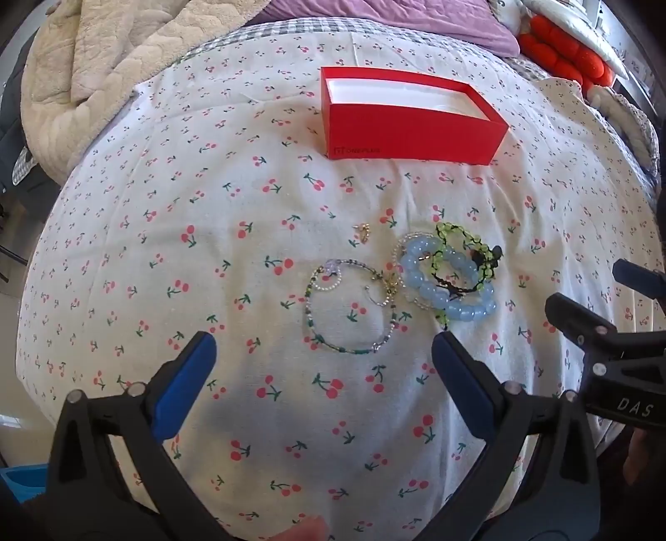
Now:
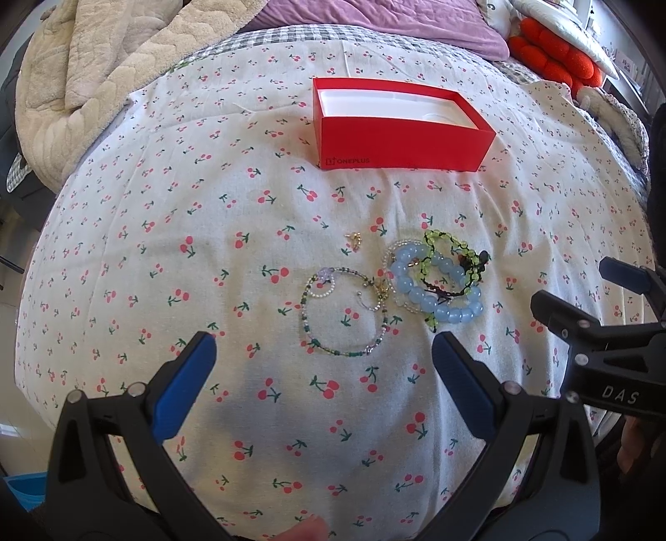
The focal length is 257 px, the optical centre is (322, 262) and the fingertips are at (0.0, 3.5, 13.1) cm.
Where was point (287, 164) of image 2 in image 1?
[294, 152]
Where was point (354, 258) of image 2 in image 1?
[362, 250]
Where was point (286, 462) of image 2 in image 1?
[285, 464]
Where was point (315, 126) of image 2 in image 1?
[323, 115]
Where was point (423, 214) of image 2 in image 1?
[435, 207]
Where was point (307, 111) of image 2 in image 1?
[315, 101]
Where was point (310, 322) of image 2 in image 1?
[314, 316]
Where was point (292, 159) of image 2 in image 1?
[299, 148]
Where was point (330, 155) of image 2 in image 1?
[338, 144]
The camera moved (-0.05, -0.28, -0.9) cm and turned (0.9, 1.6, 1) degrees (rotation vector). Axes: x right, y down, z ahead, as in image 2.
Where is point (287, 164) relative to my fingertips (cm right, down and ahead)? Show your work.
Match in image 1: (294, 152)
Lens distortion: small
Corrected for the turn = (294, 152) rotated by (-0.9, -1.6, -1) degrees = (285, 157)
Shift in y = 157 - 164 = -7 px, too small to triangulate
Depth: about 21.9 cm
Right of the camera: about -3.1 cm
Down from the camera: about -8.9 cm
From the fingertips = (right, down, depth) - fingertips = (-3.1, -8.9, 21.9) - (0.0, 3.5, 13.1) = (-3.1, -12.4, 8.8) cm
If I closed now, would that point be between the fingertips? no
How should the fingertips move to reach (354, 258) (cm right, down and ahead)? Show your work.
Match in image 1: (362, 250)
Lens distortion: small
Corrected for the turn = (362, 250) rotated by (-0.9, -1.6, -1) degrees = (354, 253)
Shift in y = 253 - 258 = -5 px, too small to triangulate
Depth: about 18.5 cm
Right of the camera = (x - centre x) * depth / focal length = (354 - 322) * 18.5 / 257 = 2.3 cm
Down from the camera = (y - centre y) * depth / focal length = (258 - 262) * 18.5 / 257 = -0.3 cm
From the fingertips = (right, down, depth) - fingertips = (2.3, -0.3, 18.5) - (0.0, 3.5, 13.1) = (2.3, -3.8, 5.4) cm
If I closed now, would that point be between the fingertips? no
